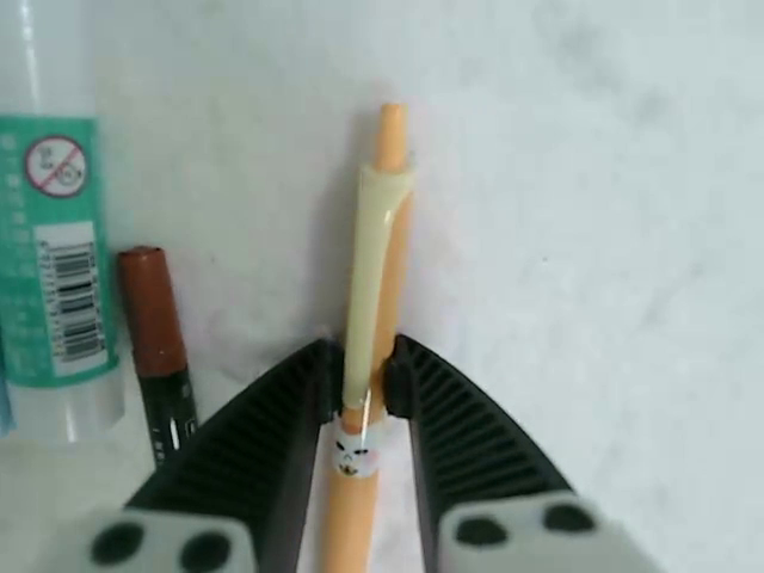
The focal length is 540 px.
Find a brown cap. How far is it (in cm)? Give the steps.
Pixel: (154, 339)
Opposite edges: (139, 246), (163, 376)
Size in pixels = √((163 - 139)² + (376 - 246)²) = 132 px
Physical size ≈ 3.0 cm
Distance = focal length × physical size / size in pixels = 540 × 3.0 / 132 = 12.3 cm
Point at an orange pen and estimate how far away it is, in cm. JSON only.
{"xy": [371, 240], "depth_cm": 12.0}
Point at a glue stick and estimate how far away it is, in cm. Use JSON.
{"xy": [55, 240], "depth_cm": 9.5}
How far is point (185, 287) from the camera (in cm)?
12.9
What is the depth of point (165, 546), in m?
0.07
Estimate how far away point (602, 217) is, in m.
0.13
